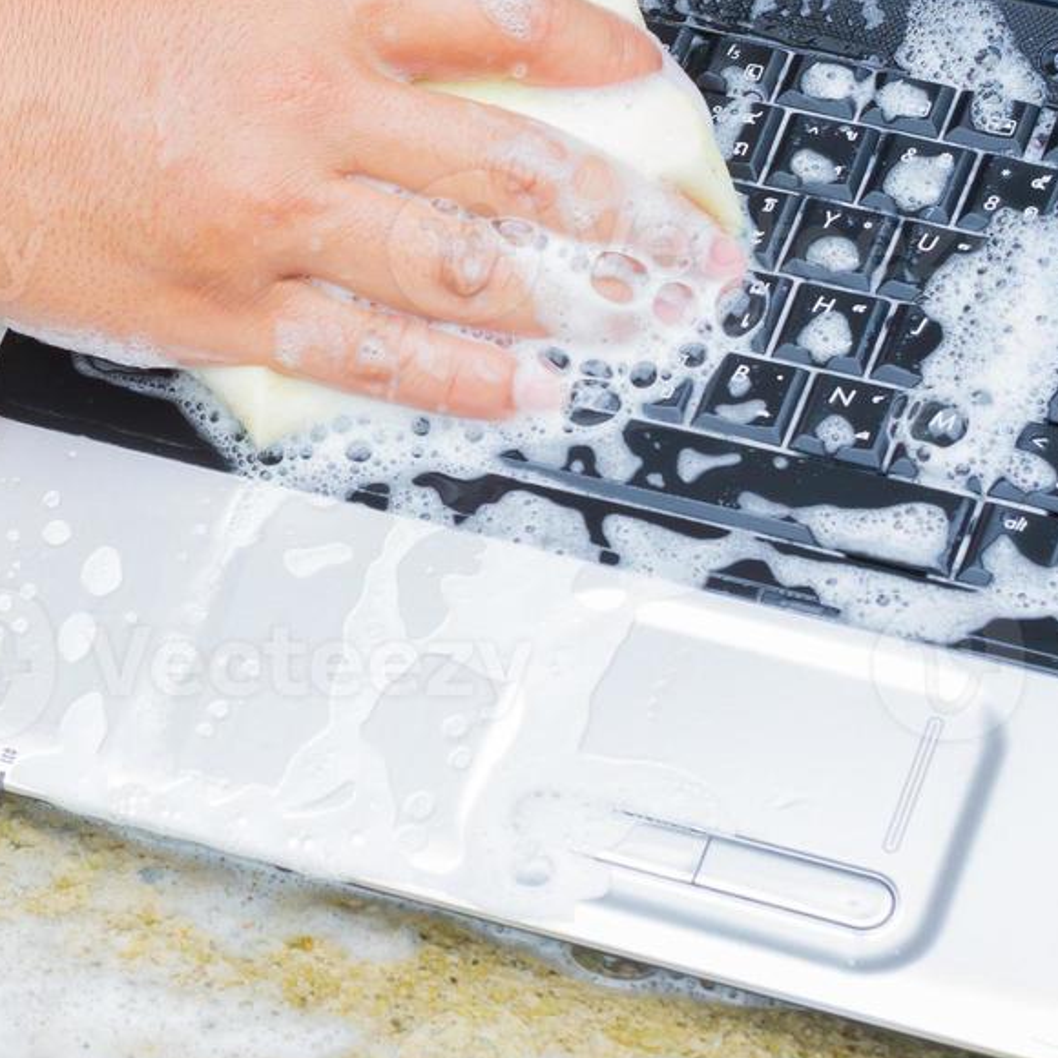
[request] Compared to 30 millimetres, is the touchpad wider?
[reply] yes
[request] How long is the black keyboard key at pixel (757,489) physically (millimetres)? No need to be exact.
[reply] 92 millimetres.
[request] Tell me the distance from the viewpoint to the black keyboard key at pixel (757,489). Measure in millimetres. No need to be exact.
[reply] It's roughly 619 millimetres from the lens.
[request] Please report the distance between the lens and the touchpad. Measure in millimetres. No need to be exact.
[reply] That's 595 millimetres.
